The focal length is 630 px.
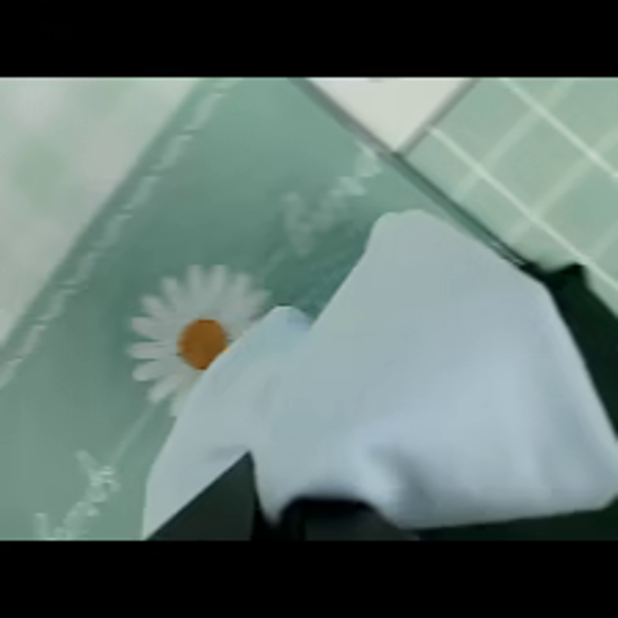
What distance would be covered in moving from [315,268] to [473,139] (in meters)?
0.143

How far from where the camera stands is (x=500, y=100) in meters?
0.442

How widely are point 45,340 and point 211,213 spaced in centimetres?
17.2

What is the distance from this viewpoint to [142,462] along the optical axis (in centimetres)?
51.4

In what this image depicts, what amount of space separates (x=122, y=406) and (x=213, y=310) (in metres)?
0.110

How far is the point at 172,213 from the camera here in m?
0.489

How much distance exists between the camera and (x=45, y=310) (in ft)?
1.689

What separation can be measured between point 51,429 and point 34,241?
0.154 metres

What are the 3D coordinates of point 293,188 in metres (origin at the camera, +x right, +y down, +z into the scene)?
(0.019, -0.116, 0.473)

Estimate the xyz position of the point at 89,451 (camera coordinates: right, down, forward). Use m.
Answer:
(-0.146, 0.088, 0.520)

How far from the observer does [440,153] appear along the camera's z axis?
0.453 meters

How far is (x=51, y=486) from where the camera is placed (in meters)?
0.531

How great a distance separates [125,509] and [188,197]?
0.257m

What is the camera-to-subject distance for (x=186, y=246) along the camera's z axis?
0.490 metres

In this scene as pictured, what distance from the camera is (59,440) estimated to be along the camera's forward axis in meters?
0.526

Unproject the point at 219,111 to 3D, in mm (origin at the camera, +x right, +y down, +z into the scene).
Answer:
(-37, -175, 475)

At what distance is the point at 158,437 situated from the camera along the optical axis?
1.671 feet

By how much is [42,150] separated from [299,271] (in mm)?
225
